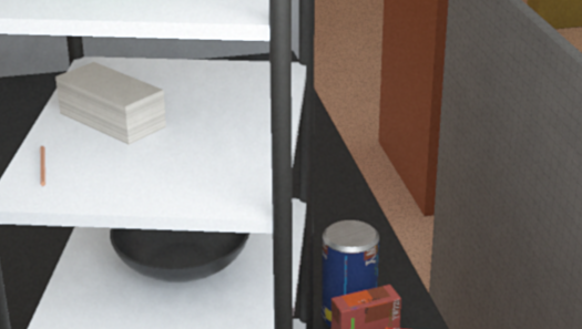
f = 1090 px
the can at <348, 261> to point <134, 135> dist: 36 centimetres
point <31, 106> or the can at <348, 261> farther away: Point <31, 106>
Euclidean the box at <361, 326>–point <244, 33>: 52 centimetres
the box at <361, 326> distance from lens: 122 centimetres
point <95, 133> camera range: 101 centimetres
point <244, 33> depth value: 80 centimetres
sensor-to-point <134, 135> distance: 99 centimetres
camera-to-point <397, 265> distance: 143 centimetres
